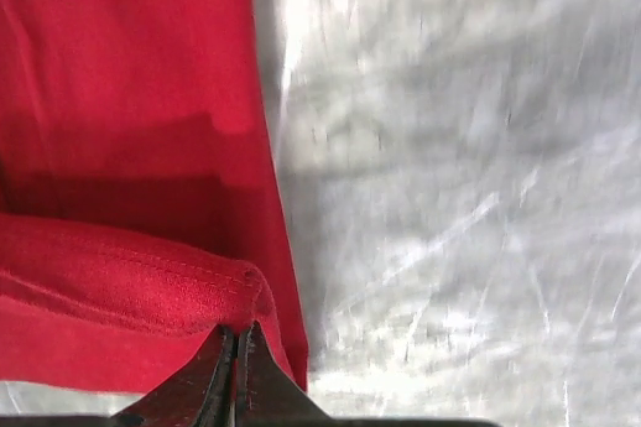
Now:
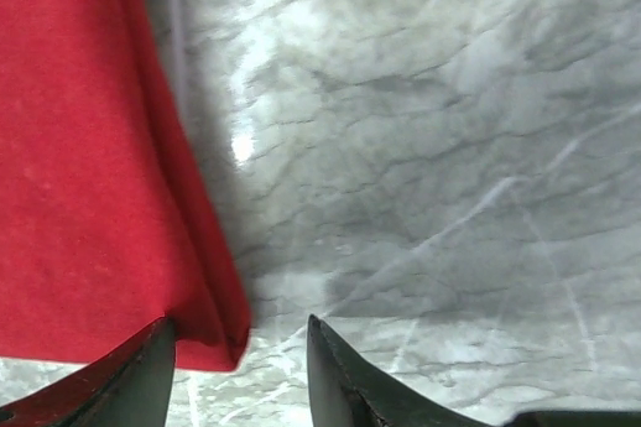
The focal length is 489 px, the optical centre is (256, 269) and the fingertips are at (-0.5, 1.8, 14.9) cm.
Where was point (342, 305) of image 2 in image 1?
[377, 288]
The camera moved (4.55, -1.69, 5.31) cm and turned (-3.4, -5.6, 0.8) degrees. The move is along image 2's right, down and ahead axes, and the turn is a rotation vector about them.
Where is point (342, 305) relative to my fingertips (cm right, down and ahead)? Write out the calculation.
Match in image 1: (377, 288)
Lens distortion: small
Without the rotation = (377, 288) rotated by (3.4, 5.6, -0.8) degrees = (429, 257)
Shift in x = 429 - 342 = 87 px
Pixels from centre = 429 - 256 = 173 px
Depth = (focal length * move right - pixels from centre * move ahead) / shift = (489 * 4.55 - 173 * 5.31) / 87 = (2224.95 - 918.63) / 87 = 1306.32 / 87 = 15.0 cm
Right of the camera = (x - centre x) * depth / focal length = (342 - 256) * 15.0 / 489 = 2.6 cm
Down from the camera = (y - centre y) * depth / focal length = (305 - 269) * 15.0 / 489 = 1.1 cm
Offset = (right, down, depth) - fingertips = (2.6, 1.1, 15.0) - (-0.5, 1.8, 14.9) = (3.1, -0.7, 0.1) cm
Would the fingertips close on that exact spot? maybe
